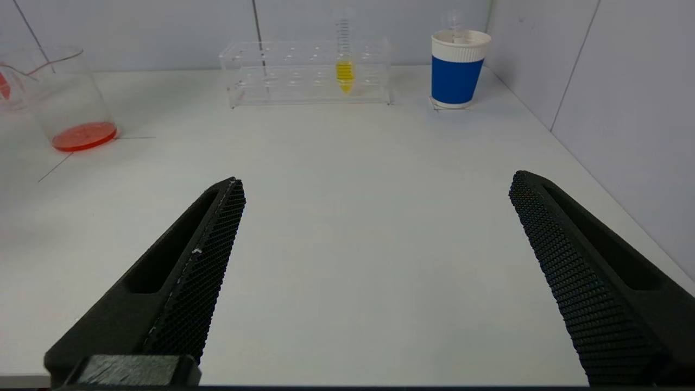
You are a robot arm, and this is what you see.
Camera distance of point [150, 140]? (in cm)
44.6 centimeters
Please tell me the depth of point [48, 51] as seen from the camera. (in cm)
41.4 centimeters
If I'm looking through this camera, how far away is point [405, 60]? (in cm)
65.9 centimeters
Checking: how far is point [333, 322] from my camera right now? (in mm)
240 millimeters
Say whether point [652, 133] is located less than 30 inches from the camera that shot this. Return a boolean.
true
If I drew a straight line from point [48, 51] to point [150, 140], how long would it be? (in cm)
14.6 centimeters
